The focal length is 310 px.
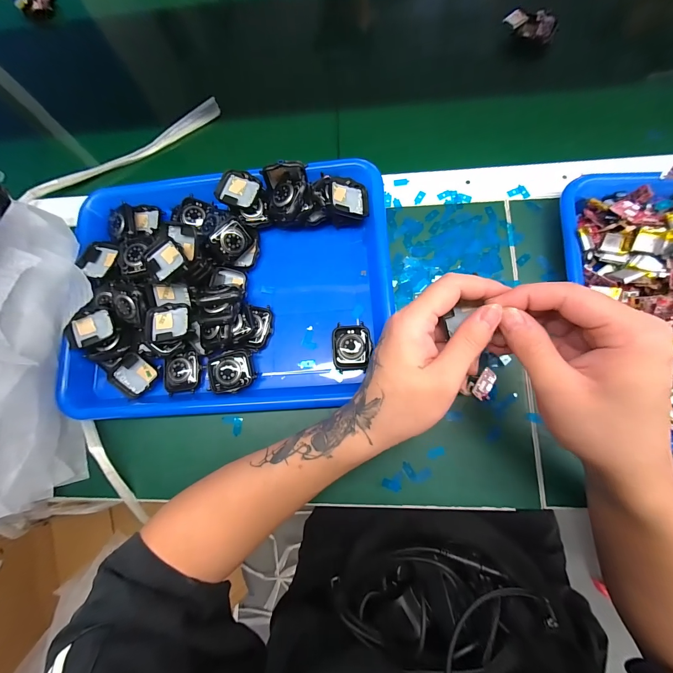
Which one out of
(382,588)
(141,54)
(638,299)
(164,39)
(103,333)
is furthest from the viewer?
(164,39)

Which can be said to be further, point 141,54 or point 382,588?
point 141,54

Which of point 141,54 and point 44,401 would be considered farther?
point 141,54

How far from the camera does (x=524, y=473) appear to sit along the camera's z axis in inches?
11.01

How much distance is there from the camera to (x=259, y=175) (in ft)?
1.033

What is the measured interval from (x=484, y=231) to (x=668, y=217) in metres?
0.144

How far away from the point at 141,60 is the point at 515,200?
7.055ft

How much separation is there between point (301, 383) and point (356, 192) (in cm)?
20.4

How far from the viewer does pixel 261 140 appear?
2.844 ft

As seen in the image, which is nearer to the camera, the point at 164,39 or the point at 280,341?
the point at 280,341

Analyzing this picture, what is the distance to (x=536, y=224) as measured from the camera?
319 mm

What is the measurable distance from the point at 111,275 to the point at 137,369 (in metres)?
0.102

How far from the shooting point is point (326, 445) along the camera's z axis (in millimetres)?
213

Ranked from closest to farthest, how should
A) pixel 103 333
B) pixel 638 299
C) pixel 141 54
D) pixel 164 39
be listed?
pixel 638 299
pixel 103 333
pixel 141 54
pixel 164 39

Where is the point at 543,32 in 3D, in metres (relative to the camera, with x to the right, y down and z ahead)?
(0.237, -0.347, 0.353)

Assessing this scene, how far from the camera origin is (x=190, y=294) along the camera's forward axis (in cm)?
30.3

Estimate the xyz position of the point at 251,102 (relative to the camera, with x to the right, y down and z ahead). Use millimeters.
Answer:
(-457, -1260, 1663)

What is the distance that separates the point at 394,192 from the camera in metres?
0.341

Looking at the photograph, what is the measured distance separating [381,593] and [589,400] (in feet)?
1.057

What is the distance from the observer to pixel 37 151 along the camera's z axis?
745 millimetres

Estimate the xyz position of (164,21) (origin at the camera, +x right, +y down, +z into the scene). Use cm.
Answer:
(-99.4, -182.7, 179.0)

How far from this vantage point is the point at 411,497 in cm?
28.3

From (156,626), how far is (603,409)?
306mm
